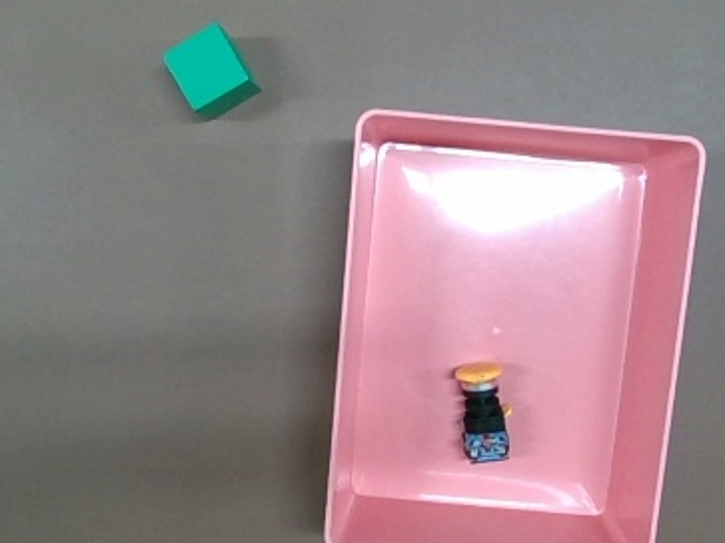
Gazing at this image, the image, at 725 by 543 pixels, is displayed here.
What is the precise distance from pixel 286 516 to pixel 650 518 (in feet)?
0.989

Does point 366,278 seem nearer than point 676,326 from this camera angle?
No

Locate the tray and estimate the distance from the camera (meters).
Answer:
(528, 128), 0.541 meters

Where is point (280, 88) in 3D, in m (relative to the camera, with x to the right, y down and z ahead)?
(-0.065, -0.146, 0.637)

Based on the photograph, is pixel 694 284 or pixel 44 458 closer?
pixel 694 284

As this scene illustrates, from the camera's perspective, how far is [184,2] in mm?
638

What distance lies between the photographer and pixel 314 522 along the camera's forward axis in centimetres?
66.0

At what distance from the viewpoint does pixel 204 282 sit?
0.653 metres

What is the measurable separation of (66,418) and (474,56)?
45.7cm

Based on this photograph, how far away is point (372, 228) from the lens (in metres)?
0.638

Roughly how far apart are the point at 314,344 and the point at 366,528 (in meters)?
0.156

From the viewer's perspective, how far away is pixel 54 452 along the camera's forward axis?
672mm

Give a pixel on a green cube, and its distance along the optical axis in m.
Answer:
(210, 68), 0.593 m

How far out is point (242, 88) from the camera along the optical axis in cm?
60.8

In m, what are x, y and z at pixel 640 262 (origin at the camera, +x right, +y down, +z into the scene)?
(0.224, -0.007, 0.615)

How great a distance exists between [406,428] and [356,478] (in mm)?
61

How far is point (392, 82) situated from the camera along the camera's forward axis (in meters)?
0.630

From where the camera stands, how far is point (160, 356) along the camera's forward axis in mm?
660
